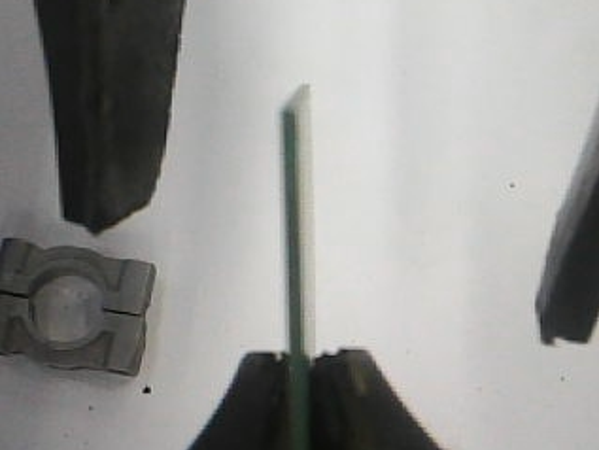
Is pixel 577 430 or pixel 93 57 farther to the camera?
pixel 577 430

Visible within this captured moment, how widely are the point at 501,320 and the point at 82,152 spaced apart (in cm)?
23.7

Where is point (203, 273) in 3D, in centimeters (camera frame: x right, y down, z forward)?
(-3.4, 1.7, 32.7)

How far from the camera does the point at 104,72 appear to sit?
4.55 inches

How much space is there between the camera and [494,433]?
31.7 cm

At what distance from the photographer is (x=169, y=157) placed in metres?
0.340

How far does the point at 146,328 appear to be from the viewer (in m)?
0.317

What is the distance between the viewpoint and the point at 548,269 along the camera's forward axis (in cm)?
12.5

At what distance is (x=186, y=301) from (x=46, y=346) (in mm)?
49

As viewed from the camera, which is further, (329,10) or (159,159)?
(329,10)

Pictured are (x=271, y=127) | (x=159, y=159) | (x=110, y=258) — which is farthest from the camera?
(x=271, y=127)

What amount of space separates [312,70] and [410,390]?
127 millimetres

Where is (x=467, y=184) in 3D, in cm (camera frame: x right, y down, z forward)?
(6.3, -1.5, 34.6)

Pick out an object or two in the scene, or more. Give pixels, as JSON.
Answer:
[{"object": "board", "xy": [297, 235]}]

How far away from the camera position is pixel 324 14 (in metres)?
0.365

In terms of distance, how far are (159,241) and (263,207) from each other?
0.129 ft

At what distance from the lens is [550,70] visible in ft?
1.196

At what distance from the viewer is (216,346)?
0.319m
